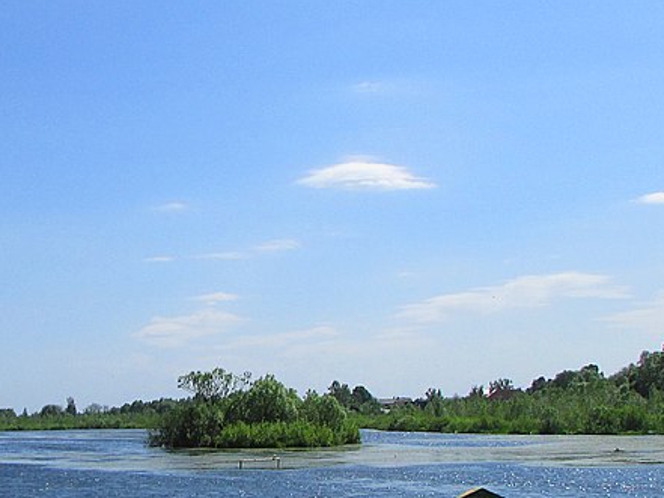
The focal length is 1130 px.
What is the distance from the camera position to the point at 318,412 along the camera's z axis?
74.7 m

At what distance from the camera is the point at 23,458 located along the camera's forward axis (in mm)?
60220

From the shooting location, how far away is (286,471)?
46594 millimetres

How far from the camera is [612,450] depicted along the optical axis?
63.5 metres

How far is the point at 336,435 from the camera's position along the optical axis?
73276mm

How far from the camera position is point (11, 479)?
42574 mm

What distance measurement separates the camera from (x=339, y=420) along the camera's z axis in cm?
7479

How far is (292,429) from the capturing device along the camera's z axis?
7048cm
